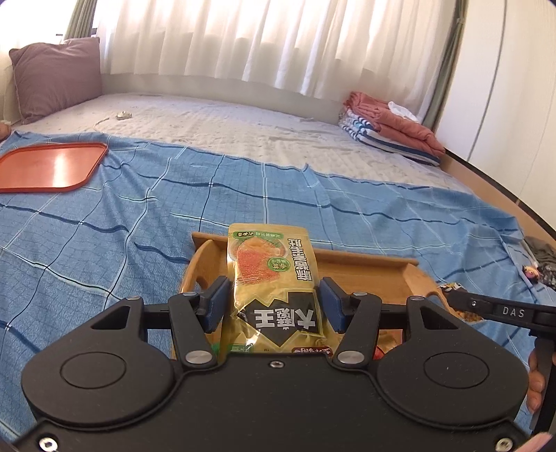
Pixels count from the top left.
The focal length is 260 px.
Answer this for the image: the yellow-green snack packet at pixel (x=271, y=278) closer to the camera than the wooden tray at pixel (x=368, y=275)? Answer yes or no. Yes.
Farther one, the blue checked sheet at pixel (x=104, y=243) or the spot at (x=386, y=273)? The spot at (x=386, y=273), by depth.
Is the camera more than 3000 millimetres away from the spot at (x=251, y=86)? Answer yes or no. No.
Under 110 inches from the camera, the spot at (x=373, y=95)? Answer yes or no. Yes.
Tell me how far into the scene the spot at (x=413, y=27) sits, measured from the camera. Approximately 117.6 centimetres.
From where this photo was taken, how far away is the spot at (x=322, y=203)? I'd say 52.8 centimetres.
